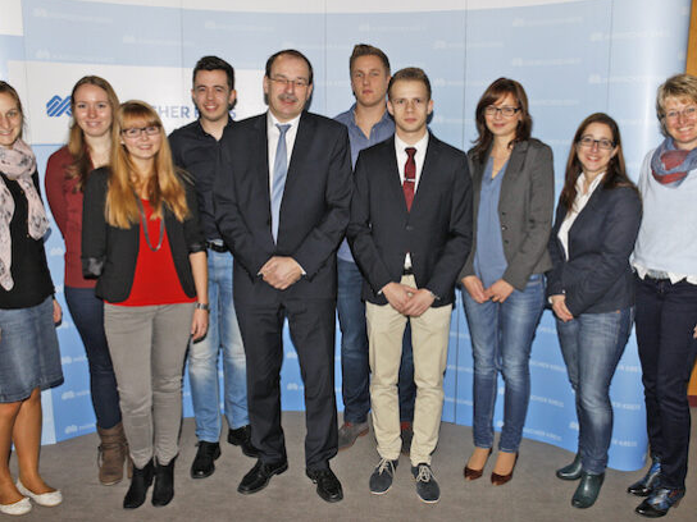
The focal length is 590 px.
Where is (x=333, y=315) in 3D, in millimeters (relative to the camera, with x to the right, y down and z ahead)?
(-75, 278, 3039)

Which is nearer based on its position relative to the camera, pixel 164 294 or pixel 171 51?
pixel 164 294

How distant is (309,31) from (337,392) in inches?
99.1

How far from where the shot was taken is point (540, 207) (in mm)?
2957

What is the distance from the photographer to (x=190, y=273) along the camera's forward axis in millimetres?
2841

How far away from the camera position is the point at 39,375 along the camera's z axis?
9.42 feet

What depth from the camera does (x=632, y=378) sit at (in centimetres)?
334

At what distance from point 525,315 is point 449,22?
197cm

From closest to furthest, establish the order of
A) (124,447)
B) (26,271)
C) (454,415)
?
(26,271), (124,447), (454,415)

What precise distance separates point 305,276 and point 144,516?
140cm

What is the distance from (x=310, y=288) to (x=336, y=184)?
53 centimetres

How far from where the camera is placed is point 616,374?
11.1 ft

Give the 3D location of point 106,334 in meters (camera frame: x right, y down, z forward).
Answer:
(-1.13, 0.34, 2.77)

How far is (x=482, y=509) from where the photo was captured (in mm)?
2956

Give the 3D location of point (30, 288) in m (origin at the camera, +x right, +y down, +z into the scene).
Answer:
(-1.49, 0.13, 2.77)

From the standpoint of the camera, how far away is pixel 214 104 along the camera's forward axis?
3280 mm

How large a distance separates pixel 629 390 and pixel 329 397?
171cm

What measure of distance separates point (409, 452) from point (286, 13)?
2918mm

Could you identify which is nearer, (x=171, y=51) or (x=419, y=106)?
(x=419, y=106)

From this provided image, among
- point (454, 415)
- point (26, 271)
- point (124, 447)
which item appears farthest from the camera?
point (454, 415)

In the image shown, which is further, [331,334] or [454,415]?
[454,415]

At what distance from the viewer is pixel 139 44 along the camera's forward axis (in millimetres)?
3759

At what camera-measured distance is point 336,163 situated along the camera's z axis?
293 cm
